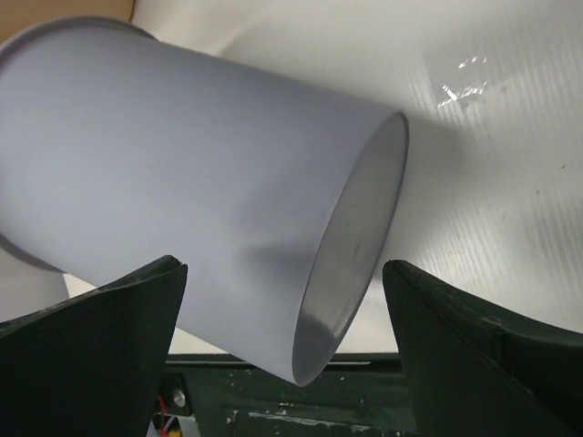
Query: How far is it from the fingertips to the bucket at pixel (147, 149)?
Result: 10.3 cm.
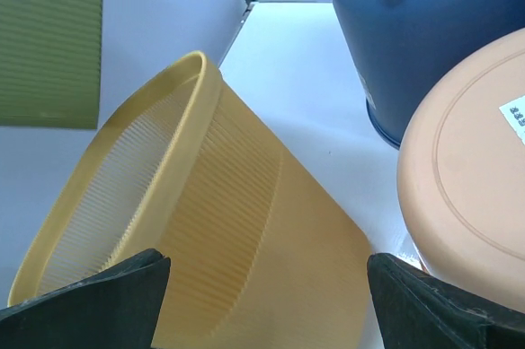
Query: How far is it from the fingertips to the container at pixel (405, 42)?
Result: 28.2 cm.
